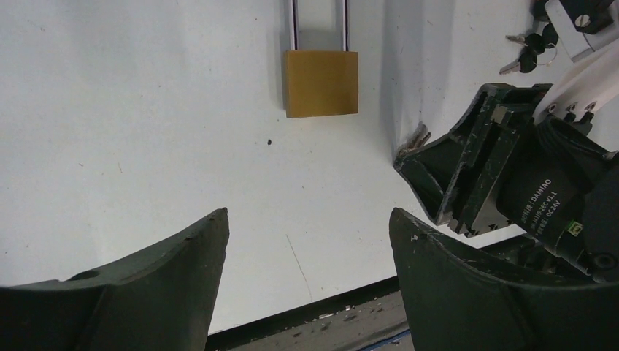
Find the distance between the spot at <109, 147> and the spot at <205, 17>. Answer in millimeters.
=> 97 mm.
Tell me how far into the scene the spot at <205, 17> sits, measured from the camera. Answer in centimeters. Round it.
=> 19 cm.
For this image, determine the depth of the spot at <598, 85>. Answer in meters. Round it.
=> 0.16 m.
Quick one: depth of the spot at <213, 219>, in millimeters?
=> 125 mm.
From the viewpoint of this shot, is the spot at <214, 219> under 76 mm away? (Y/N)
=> N.
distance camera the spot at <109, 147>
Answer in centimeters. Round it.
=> 19 cm.
